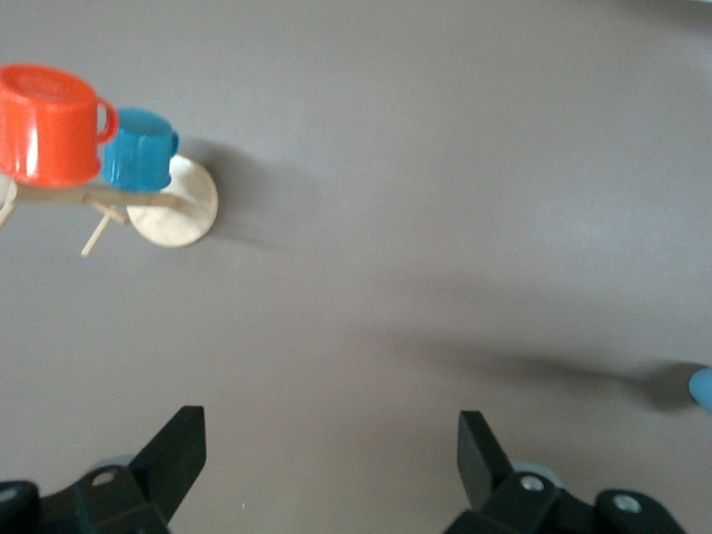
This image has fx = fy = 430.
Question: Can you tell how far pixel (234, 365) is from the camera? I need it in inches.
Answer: Maybe 25.5 in.

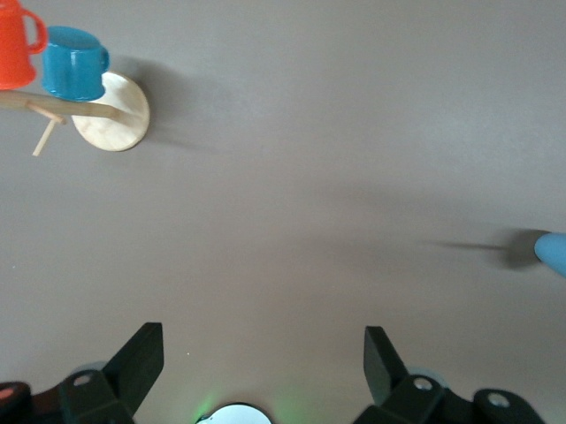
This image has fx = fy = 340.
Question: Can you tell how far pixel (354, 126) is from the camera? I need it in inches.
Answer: Maybe 23.2 in.

